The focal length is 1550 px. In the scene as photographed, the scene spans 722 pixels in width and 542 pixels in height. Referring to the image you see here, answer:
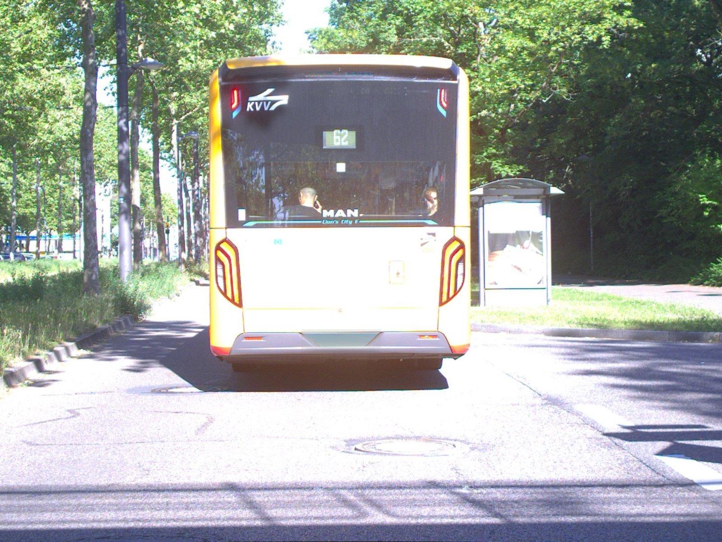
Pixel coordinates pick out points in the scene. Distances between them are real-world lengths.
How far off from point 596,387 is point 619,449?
4.47 metres

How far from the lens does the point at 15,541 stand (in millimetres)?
7946

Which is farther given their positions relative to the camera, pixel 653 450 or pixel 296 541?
pixel 653 450

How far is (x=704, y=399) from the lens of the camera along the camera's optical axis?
560 inches

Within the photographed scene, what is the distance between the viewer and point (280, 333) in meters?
14.4

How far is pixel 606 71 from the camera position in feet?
142

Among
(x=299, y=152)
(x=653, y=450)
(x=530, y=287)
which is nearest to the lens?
(x=653, y=450)

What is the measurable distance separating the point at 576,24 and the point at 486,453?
26.5 m

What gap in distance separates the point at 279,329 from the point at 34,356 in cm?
494

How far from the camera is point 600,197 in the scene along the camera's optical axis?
5501 cm

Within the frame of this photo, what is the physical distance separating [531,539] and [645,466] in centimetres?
283

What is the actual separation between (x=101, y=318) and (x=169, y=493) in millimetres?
14909

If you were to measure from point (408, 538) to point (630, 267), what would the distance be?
47767 millimetres

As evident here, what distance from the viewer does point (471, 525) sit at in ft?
27.4

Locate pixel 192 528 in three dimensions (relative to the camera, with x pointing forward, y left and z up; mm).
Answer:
(8231, 895, -1360)

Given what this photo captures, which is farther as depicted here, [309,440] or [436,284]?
[436,284]

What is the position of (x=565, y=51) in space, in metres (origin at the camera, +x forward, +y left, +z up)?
(41.75, -5.52, 5.88)

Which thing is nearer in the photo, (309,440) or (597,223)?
(309,440)

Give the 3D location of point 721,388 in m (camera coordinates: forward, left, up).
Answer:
(15.23, -3.54, -1.14)

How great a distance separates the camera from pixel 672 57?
52321 mm

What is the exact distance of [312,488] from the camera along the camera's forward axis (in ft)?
31.1

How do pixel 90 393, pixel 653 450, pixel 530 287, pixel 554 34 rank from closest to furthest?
pixel 653 450
pixel 90 393
pixel 530 287
pixel 554 34

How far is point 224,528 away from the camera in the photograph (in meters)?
8.24
